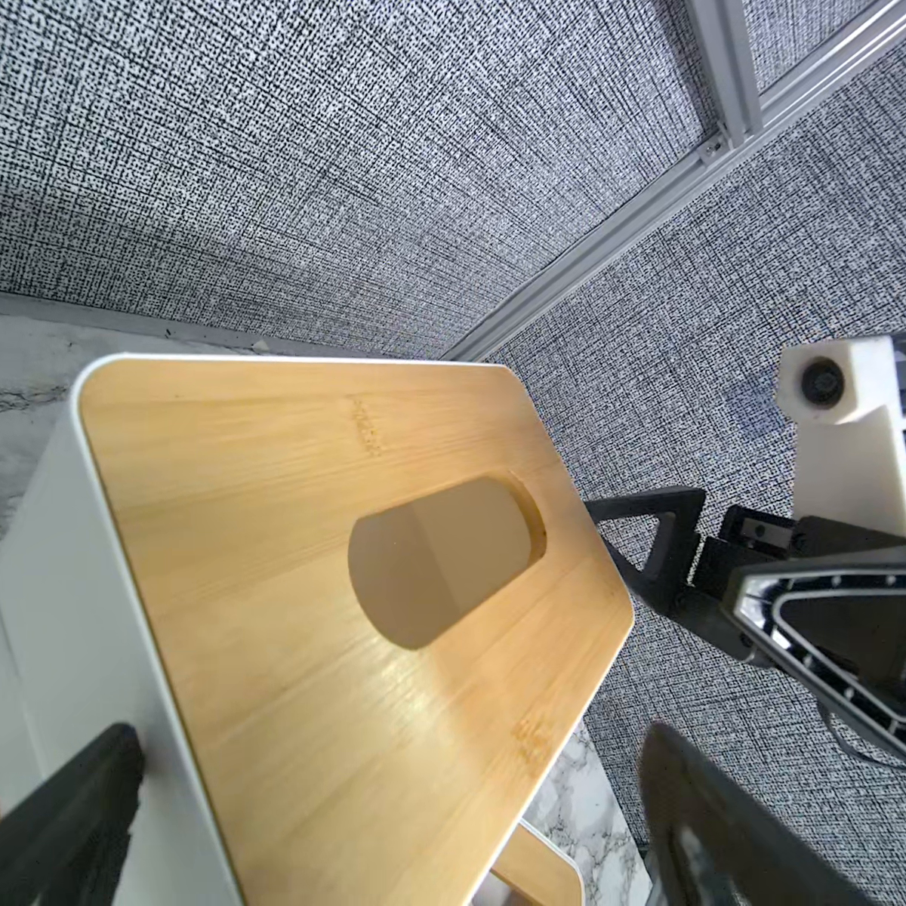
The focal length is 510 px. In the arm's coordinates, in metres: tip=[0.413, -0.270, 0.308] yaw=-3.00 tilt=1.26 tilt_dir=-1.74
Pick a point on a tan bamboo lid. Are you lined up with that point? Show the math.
Tan bamboo lid: at (348, 564)
Where the gripper would land if lowered straight down: (351, 755)
Gap right in the picture ≈ -0.004 m
Gap up in the picture ≈ 0.038 m
Picture right, in the arm's axes = (cos(yaw), sin(yaw)) = (cos(-3.00), sin(-3.00)) = (-0.990, -0.141)
Picture up, in the arm's axes = (-sin(yaw), cos(yaw)) = (0.141, -0.990)
Move = gap right · picture right + gap up · picture up = -0.004 · (-0.990, -0.141) + 0.038 · (0.141, -0.990) = (0.009, -0.037) m
New position = tip + move = (0.413, -0.270) + (0.009, -0.037) = (0.422, -0.307) m
Distance to move = √(0.009² + (-0.037)²) = 0.038 m
Lined up (within 0.02 m)? 0.038 ≥ 0.02, so no
